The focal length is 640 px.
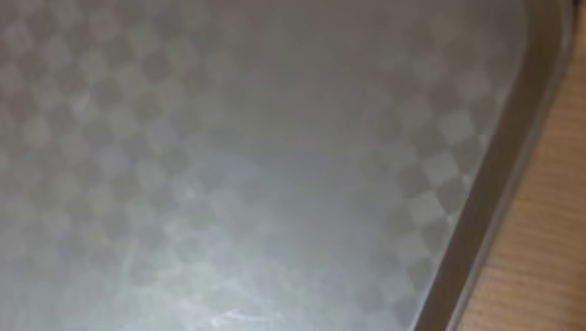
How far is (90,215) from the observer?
11.42 inches

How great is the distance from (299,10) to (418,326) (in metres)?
0.138

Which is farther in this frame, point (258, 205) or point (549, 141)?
point (258, 205)

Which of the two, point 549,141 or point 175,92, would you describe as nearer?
point 549,141

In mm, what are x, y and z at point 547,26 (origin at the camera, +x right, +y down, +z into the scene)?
(98, -53, 246)

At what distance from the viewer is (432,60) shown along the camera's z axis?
0.256 m

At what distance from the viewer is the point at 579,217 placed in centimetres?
25.2

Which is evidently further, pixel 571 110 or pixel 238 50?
pixel 238 50

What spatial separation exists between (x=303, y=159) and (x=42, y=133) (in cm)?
11.6

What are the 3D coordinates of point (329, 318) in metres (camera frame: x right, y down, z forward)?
(0.016, 0.066, 0.274)

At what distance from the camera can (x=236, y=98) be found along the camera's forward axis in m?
0.272

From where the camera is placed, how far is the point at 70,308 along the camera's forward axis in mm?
297

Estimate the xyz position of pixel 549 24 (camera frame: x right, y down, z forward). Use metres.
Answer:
(0.098, -0.053, 0.245)

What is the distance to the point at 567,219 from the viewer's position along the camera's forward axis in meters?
0.253

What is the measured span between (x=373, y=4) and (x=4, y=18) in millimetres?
156

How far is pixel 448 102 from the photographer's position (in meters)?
0.256

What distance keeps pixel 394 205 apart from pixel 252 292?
0.240 ft

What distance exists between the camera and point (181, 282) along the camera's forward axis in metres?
0.285

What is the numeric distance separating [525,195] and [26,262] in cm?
22.2

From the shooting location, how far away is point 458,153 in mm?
257

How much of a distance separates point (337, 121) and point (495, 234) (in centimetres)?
8.0
